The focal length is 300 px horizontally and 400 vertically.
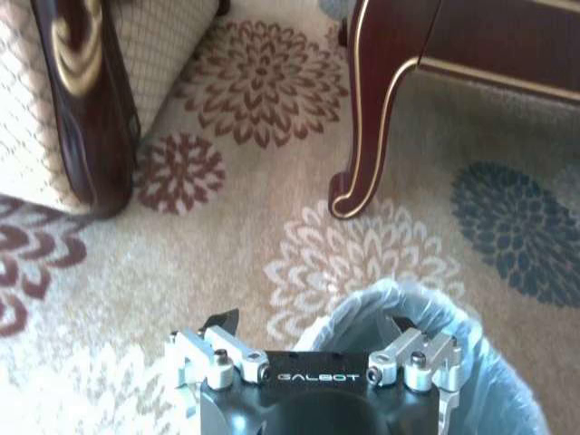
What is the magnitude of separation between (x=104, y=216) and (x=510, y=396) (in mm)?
739

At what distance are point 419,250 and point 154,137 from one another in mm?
732

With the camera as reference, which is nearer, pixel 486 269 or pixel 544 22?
pixel 544 22

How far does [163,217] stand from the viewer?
2.231 feet

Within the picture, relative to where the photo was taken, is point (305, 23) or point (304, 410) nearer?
point (304, 410)

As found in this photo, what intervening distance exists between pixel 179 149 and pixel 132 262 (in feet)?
0.930

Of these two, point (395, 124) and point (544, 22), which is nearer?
point (544, 22)

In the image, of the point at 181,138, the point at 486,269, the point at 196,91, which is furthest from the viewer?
the point at 196,91

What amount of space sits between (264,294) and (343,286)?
17.3 cm

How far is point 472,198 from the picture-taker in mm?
832

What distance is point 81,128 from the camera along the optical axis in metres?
0.492

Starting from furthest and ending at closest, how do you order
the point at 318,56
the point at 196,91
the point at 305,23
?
1. the point at 305,23
2. the point at 318,56
3. the point at 196,91

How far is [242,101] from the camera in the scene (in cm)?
93.4

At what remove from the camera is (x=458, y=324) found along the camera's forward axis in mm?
319

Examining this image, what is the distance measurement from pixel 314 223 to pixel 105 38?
499mm

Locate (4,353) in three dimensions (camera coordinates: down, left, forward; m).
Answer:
(0.172, 0.490, 0.495)

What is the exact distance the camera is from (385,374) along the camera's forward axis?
0.400ft

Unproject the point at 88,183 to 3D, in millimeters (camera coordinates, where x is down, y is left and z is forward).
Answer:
(-50, 388, 549)

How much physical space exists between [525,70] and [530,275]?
1.409 ft

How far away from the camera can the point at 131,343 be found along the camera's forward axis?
1.738 ft

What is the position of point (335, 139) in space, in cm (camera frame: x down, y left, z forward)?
(-18.2, -12.6, 89.3)

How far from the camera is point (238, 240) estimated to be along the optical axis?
0.674 metres

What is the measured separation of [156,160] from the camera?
2.512 feet
